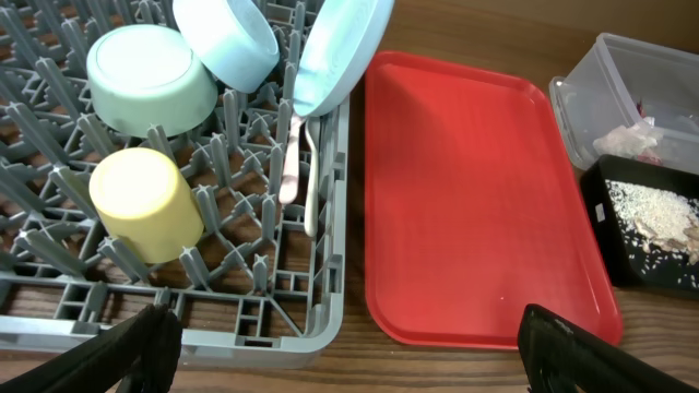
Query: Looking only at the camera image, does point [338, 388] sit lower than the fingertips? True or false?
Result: True.
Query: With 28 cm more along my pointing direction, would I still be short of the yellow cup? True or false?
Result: False.
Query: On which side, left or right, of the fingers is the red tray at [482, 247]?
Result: right
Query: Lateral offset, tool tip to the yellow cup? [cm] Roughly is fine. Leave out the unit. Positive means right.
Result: -14
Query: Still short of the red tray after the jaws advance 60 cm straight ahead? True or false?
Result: False.
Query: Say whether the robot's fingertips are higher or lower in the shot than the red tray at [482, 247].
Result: Lower.
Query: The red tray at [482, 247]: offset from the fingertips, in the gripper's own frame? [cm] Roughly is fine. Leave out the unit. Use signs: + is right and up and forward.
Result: [16, -16, 28]
